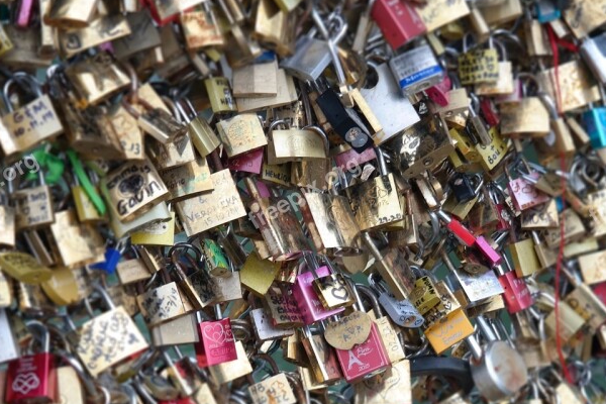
Width across the silver padlock at (495,365), please.
[A] 10 centimetres [B] 5 centimetres
B
Width of the engraved lock at (363,350) please.
[A] 6 centimetres [B] 4 centimetres [C] 8 centimetres
B
Between the silver padlock at (495,365) and the purple padlock at (26,0), how far is it?
[A] 36 centimetres [B] 52 centimetres
B
What distance is the engraved lock at (363,350) from the camera at?
[A] 119 centimetres [B] 60 centimetres
A
What's the actual width across the pink padlock at (311,296)?
[A] 4 centimetres [B] 8 centimetres
A
What's the length of the vector from the pink padlock at (311,296) to the padlock at (32,375)?
[A] 16 centimetres [B] 24 centimetres
B
